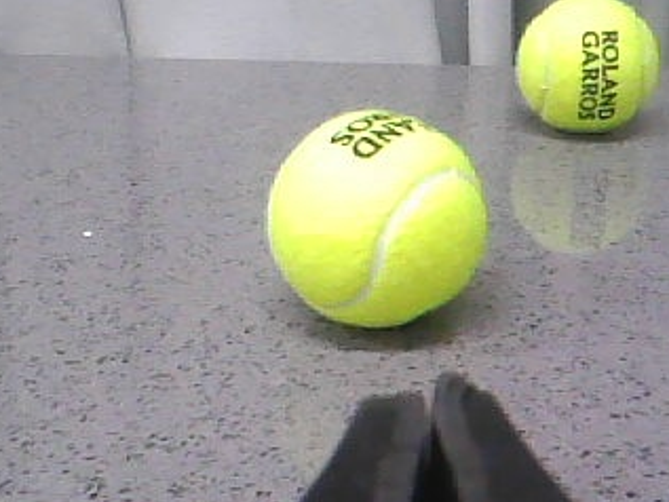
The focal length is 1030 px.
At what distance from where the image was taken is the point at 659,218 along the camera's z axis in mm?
412

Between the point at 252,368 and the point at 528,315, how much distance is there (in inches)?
3.65

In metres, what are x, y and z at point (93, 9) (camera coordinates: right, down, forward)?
(-0.152, -0.154, 0.673)

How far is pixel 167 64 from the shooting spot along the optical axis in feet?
2.19

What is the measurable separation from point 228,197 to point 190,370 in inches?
5.69

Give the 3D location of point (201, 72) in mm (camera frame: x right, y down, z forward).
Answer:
(-81, -110, 644)

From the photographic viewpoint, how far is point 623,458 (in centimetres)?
26.4

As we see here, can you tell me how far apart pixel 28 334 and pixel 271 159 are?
0.18 meters

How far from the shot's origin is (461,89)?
601mm

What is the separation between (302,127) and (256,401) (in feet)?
0.87

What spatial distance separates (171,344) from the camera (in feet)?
1.09

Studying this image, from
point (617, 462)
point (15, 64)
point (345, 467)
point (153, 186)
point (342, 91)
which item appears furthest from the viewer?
point (15, 64)

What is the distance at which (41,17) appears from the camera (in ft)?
2.23

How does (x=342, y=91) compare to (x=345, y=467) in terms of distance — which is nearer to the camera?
(x=345, y=467)

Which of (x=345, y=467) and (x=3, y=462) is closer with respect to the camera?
(x=345, y=467)

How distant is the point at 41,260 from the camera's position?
0.40 m

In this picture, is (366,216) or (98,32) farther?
(98,32)

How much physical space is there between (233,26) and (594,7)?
0.26 meters

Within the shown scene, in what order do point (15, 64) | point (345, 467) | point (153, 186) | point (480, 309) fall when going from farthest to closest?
point (15, 64) → point (153, 186) → point (480, 309) → point (345, 467)

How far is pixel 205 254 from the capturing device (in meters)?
0.40

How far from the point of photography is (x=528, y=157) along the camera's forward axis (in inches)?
19.10

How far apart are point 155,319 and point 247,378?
0.169 ft

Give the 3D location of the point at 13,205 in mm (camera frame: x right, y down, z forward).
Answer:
(-134, -19, 449)
